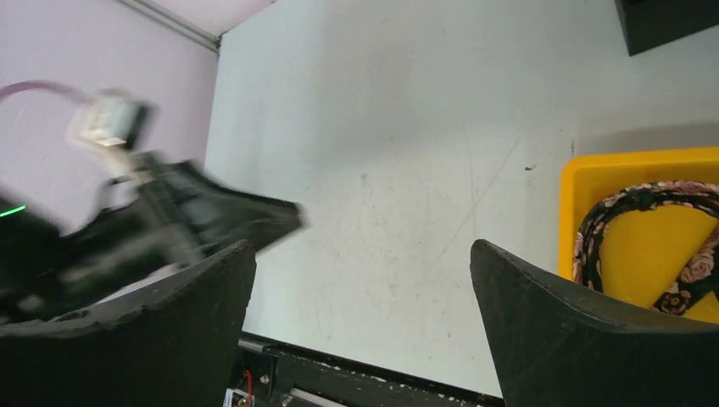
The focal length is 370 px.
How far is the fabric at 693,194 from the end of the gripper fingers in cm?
28.3

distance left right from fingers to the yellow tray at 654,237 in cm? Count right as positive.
26.5

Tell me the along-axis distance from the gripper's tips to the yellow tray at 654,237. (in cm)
10.2

